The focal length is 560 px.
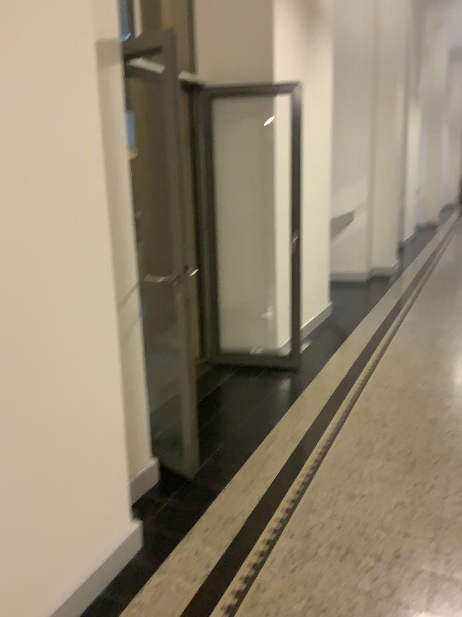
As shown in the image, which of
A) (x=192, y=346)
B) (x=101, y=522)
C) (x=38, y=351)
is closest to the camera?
(x=38, y=351)

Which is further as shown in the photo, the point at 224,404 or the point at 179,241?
the point at 224,404

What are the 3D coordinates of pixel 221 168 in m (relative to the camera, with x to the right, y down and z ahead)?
(-0.07, -1.08, 4.24)

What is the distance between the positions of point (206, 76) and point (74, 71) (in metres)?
2.47

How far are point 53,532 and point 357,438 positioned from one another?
6.42ft

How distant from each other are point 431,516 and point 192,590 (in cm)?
115

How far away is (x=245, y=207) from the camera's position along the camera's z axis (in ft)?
14.0

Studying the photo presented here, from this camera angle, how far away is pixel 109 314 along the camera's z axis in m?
2.07

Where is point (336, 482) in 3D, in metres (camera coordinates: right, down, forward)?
(0.54, 0.88, 2.85)

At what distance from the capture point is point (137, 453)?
2610 mm

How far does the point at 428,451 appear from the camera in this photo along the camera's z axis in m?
3.13

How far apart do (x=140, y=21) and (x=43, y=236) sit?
110 inches

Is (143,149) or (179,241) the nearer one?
(179,241)

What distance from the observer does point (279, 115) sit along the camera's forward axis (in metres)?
3.92

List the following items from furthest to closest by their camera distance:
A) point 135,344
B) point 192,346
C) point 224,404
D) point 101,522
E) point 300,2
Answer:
point 300,2 > point 224,404 > point 192,346 > point 135,344 > point 101,522

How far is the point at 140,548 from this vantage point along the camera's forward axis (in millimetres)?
2369

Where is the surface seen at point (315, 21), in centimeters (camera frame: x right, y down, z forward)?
(67, -225, 429)

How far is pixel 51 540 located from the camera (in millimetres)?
1909

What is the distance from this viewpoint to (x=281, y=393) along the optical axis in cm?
393

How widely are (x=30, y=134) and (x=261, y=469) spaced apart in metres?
2.05

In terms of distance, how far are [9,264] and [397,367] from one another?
11.3ft

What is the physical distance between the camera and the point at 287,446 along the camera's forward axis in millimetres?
3199
